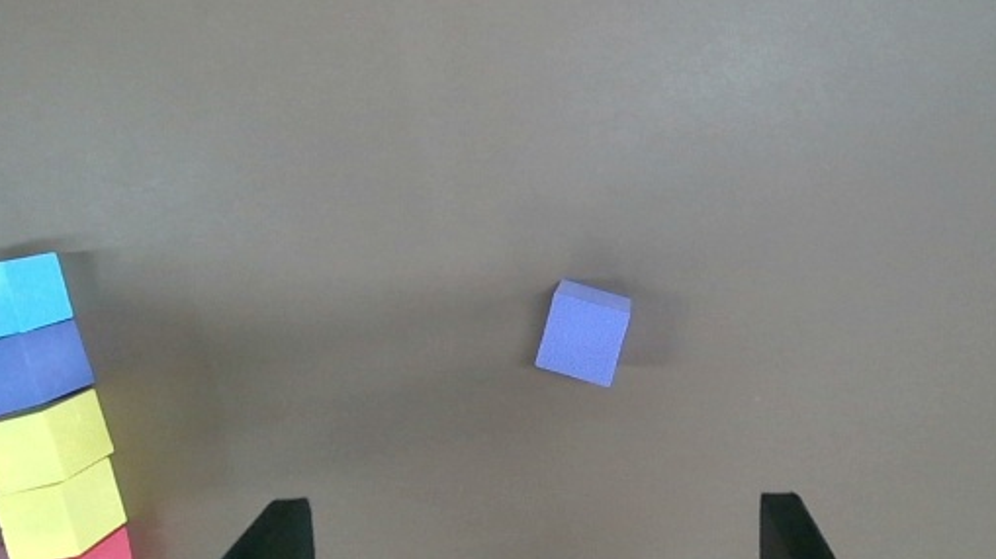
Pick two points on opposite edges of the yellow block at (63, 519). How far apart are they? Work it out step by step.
Physical size ≈ 6.2 cm
Edges: (51, 485), (76, 555)
Size in the image = √((76 - 51)² + (555 - 485)²) = 74 px
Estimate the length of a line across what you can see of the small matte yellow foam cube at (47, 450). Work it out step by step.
Physical size ≈ 6.1 cm
Edges: (35, 412), (58, 482)
Size in the image = √((58 - 35)² + (482 - 412)²) = 74 px
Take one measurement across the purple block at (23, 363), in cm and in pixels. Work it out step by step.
Physical size ≈ 5.7 cm
Edges: (16, 338), (35, 405)
Size in the image = √((35 - 16)² + (405 - 338)²) = 70 px
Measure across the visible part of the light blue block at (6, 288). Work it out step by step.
Physical size ≈ 5.8 cm
Edges: (1, 263), (16, 333)
Size in the image = √((16 - 1)² + (333 - 263)²) = 72 px
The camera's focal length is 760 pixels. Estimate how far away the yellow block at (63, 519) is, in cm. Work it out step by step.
Distance from the camera = focal length · physical size / size in the image = 760 · 6.2 / 74 = 63.7 cm
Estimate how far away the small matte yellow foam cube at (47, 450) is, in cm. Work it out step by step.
Distance from the camera = focal length · physical size / size in the image = 760 · 6.1 / 74 = 62.6 cm
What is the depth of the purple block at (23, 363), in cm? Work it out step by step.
Distance from the camera = focal length · physical size / size in the image = 760 · 5.7 / 70 = 61.9 cm
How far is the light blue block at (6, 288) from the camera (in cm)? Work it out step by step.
Distance from the camera = focal length · physical size / size in the image = 760 · 5.8 / 72 = 61.2 cm
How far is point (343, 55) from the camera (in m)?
0.62
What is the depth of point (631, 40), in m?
0.60
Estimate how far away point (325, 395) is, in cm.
65.3
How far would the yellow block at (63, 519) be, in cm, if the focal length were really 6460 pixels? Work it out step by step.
Distance from the camera = focal length · physical size / size in the image = 6460 · 6.2 / 74 = 541.2 cm
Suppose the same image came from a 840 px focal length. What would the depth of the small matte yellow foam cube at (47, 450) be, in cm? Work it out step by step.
Distance from the camera = focal length · physical size / size in the image = 840 · 6.1 / 74 = 69.2 cm
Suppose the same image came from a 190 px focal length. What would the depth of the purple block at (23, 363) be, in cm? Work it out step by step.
Distance from the camera = focal length · physical size / size in the image = 190 · 5.7 / 70 = 15.5 cm
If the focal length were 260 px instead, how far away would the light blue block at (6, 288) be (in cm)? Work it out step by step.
Distance from the camera = focal length · physical size / size in the image = 260 · 5.8 / 72 = 20.9 cm
